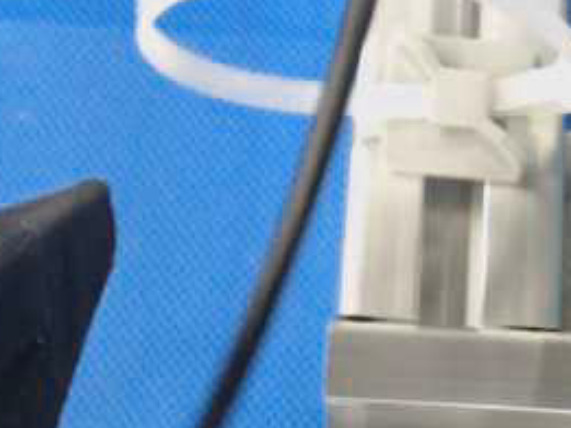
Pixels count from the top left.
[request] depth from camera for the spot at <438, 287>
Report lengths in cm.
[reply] 19.2
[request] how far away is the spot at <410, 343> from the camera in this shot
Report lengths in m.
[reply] 0.187
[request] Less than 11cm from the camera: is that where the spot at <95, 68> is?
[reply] nope
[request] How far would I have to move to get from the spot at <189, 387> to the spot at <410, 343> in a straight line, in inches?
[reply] 1.7
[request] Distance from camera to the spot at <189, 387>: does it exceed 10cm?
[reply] yep
